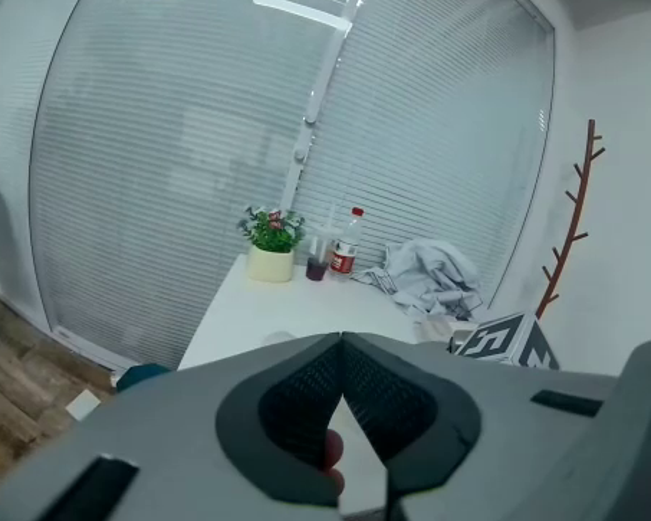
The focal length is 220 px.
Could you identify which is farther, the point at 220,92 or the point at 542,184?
the point at 542,184

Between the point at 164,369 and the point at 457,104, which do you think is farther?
the point at 164,369

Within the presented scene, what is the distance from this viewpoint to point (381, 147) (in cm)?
60.8

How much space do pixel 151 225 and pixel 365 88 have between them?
31.54 inches

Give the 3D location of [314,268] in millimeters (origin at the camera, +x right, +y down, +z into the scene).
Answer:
(-33, 23, 614)

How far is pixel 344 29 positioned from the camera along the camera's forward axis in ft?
1.40

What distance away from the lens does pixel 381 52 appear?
1.572 ft

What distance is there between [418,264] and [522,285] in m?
0.89

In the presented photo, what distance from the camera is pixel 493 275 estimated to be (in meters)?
0.92

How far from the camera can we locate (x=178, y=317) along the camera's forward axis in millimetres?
731

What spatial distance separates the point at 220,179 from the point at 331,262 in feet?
1.34

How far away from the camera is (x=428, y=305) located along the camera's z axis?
0.55 meters

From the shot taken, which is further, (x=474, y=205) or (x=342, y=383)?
(x=474, y=205)

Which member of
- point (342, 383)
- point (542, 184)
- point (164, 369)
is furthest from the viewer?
point (542, 184)

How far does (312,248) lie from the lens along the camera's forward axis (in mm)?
592

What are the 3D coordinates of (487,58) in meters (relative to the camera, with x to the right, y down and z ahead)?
(0.660, -0.806, 0.502)

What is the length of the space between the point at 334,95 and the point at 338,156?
0.19 metres

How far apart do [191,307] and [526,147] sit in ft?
5.16

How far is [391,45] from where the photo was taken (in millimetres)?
470

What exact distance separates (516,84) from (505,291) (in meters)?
1.05

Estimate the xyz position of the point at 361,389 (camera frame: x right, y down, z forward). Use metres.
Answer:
(0.015, 0.059, 0.094)

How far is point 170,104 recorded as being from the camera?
1.527 feet

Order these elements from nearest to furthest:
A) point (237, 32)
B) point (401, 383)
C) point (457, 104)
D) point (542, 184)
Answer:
point (401, 383) < point (237, 32) < point (457, 104) < point (542, 184)
